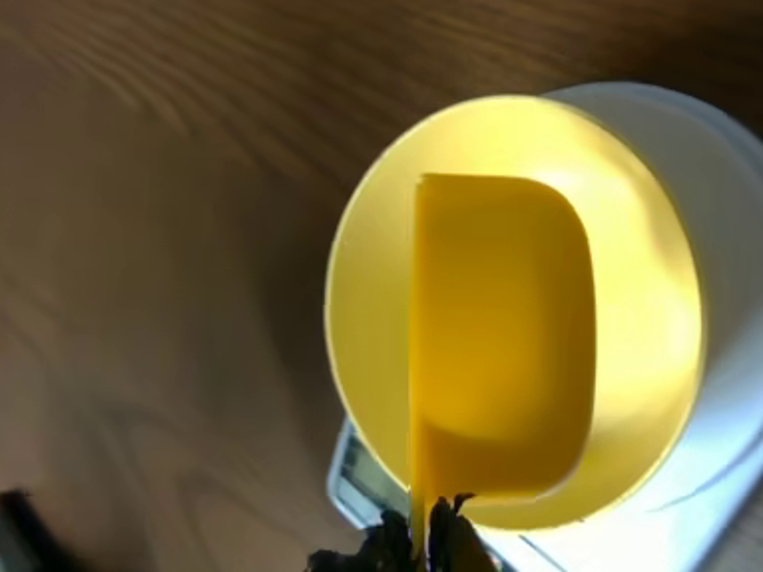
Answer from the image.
Prompt: Is more or less of the pale-yellow bowl at column 524, row 136 found on the photo's left half than on its right half?
(1) less (2) more
Response: 1

Prompt: Turn this picture through a full turn: is the pale-yellow bowl at column 524, row 136 then on the right or left of it?
(1) right (2) left
Response: 1

